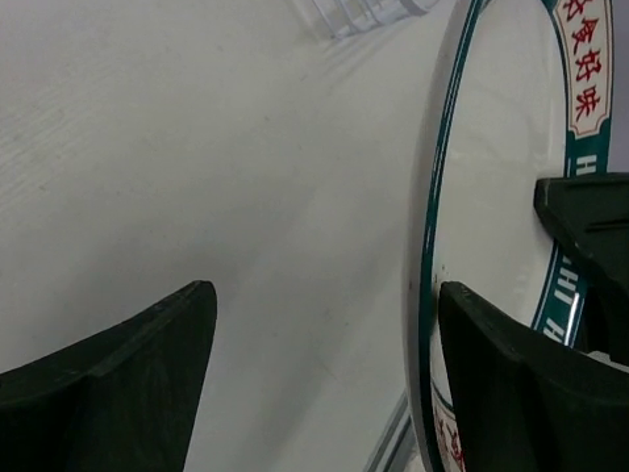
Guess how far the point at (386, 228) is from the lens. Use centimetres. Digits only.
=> 49.0
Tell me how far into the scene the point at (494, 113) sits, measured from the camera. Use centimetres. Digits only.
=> 17.6
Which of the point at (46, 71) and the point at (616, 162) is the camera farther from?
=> point at (616, 162)
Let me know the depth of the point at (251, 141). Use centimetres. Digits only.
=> 40.9
